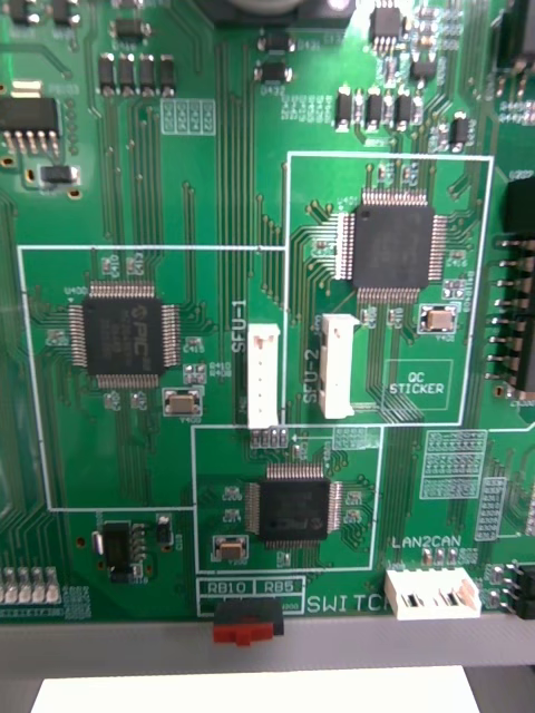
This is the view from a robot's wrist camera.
[request] how far away is the small white connector @ [420, 595] from the camera in this shot
Report lengths in cm.
[reply] 6.4
[request] please estimate depth for the board @ [139, 318]
Report lengths in cm.
[reply] 5.5
[request] How long is the small white connector @ [420, 595] at its longest point, in cm?
[reply] 1.3
